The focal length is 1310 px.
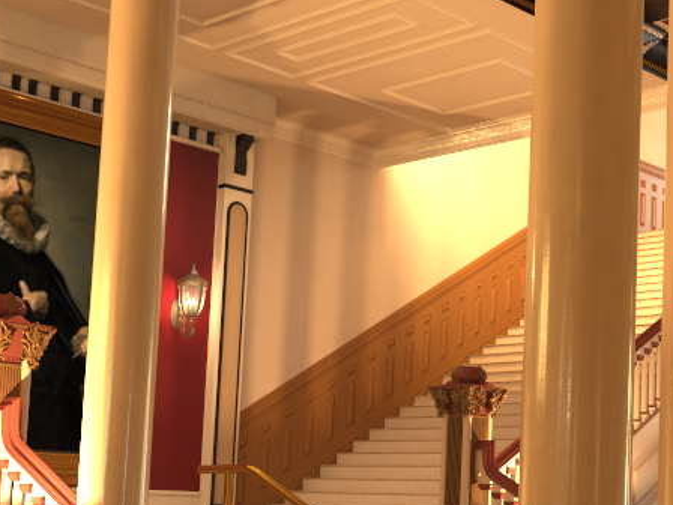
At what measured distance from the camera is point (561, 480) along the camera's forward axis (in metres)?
3.88

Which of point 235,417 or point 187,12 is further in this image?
point 235,417

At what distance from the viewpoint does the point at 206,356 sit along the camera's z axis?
1321 cm

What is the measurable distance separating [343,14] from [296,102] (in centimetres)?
262

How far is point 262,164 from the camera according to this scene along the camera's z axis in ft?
47.0

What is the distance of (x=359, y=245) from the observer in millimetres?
15286

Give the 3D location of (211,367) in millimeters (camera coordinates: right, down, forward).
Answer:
(-1234, 1167, 13180)

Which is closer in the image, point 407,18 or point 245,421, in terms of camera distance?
point 407,18

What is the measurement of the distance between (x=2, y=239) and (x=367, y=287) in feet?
16.1

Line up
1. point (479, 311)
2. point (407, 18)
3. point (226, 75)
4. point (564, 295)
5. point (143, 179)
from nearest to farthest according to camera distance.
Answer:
point (564, 295), point (143, 179), point (407, 18), point (226, 75), point (479, 311)

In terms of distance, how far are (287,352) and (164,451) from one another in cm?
213

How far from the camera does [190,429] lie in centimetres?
1296

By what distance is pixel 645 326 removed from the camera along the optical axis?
1529cm

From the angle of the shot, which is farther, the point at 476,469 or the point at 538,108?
the point at 476,469

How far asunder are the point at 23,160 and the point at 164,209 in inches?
216

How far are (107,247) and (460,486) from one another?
460 cm

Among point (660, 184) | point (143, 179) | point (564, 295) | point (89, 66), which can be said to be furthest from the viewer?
point (660, 184)

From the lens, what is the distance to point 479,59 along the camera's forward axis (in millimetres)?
12348

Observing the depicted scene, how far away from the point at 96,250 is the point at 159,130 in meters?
0.69

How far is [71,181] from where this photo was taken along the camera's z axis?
12300 millimetres

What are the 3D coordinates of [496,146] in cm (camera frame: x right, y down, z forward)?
(210, -138, 1729)

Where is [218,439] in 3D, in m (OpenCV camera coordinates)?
(-1.15, 1.88, 13.06)

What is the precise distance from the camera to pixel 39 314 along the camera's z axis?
1190cm
